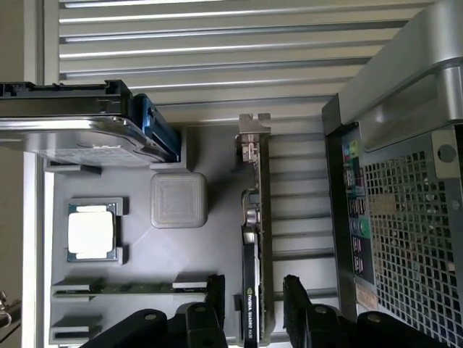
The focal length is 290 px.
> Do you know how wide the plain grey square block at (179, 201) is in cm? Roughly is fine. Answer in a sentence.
The span of the plain grey square block at (179, 201) from edge to edge is 3 cm.
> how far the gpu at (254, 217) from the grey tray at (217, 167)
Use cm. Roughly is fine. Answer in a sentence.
The segment joining the gpu at (254, 217) and the grey tray at (217, 167) has a length of 9 cm.
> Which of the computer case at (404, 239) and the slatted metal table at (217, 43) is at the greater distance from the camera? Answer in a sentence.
Given the computer case at (404, 239) and the slatted metal table at (217, 43), the farther one from the lens is the slatted metal table.
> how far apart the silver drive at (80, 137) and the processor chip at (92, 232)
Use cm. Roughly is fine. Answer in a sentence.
The distance from the silver drive at (80, 137) to the processor chip at (92, 232) is 14 cm.
